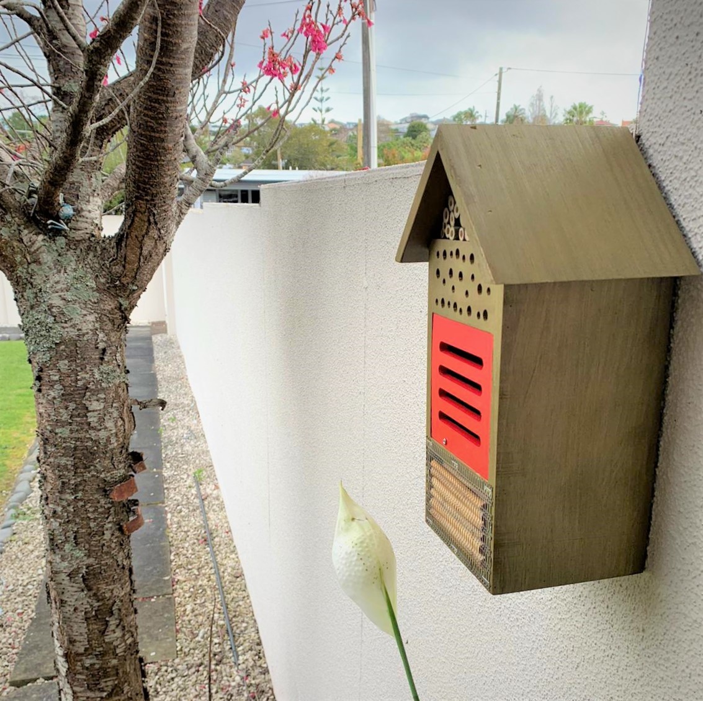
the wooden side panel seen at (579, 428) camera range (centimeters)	66.1
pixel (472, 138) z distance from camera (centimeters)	67.0
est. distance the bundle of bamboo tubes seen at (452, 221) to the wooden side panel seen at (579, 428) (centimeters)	17.4
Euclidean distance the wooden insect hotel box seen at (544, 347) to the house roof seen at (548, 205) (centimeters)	9.2
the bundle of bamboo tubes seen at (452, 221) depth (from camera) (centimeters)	72.0
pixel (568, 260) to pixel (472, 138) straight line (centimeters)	11.2
